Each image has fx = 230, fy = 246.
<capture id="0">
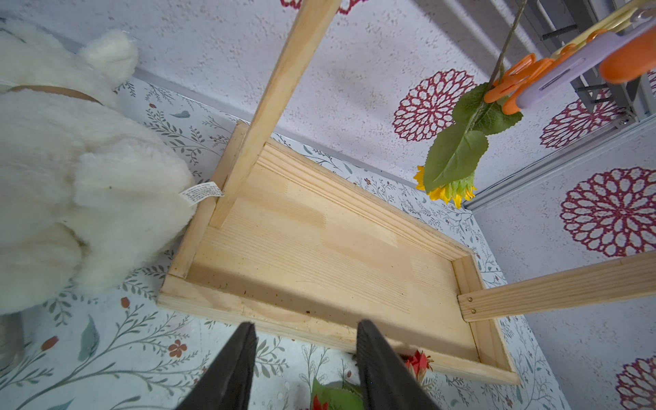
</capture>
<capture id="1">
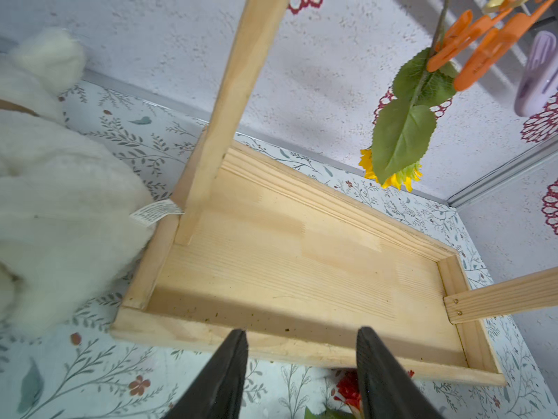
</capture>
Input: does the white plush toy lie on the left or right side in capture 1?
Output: Left.
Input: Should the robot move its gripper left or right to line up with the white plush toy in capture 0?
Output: Left.
